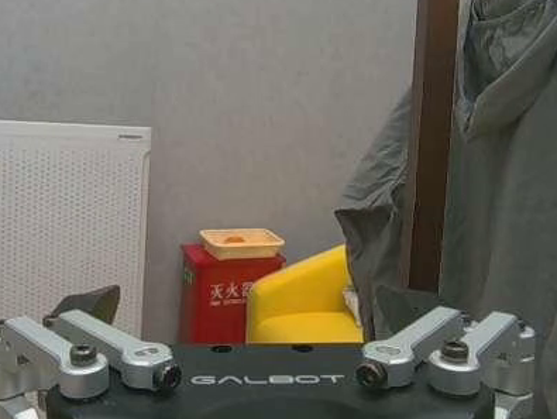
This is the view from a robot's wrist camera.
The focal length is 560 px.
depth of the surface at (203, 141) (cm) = 213.8
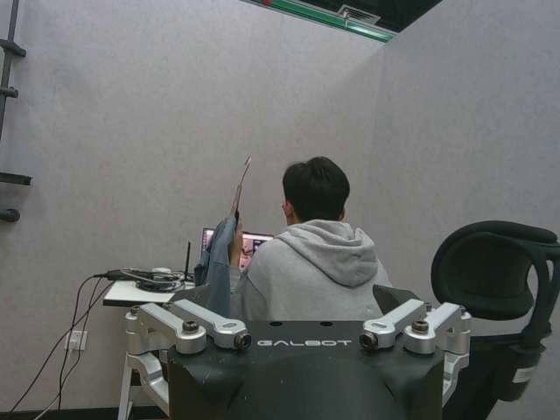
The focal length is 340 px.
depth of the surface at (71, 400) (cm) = 164.3
